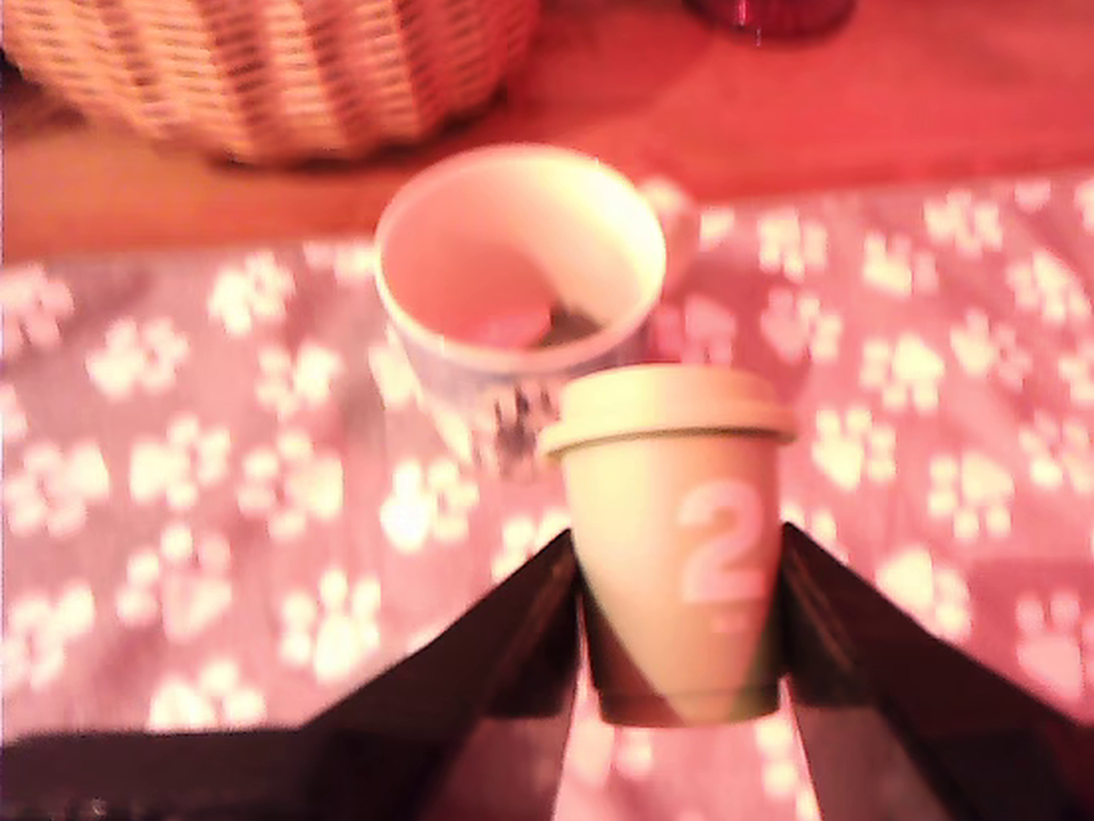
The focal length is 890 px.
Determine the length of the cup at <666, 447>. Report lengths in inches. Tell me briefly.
Based on the photo, the length of the cup at <666, 447> is estimated at 1.7 inches.

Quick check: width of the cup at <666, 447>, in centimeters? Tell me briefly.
The real width of the cup at <666, 447> is roughly 2.6 centimeters.

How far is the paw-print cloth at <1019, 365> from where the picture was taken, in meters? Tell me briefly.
The z-distance from the camera to the paw-print cloth at <1019, 365> is 0.339 meters.

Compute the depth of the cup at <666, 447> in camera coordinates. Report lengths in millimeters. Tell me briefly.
From where the picture was taken, the cup at <666, 447> is about 107 millimeters away.

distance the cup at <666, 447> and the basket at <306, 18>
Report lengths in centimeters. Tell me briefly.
The cup at <666, 447> and the basket at <306, 18> sit about 26.7 centimeters from each other.

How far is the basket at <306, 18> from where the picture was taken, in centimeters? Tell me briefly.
The estimated depth of the basket at <306, 18> from the camera is 31.0 centimeters.

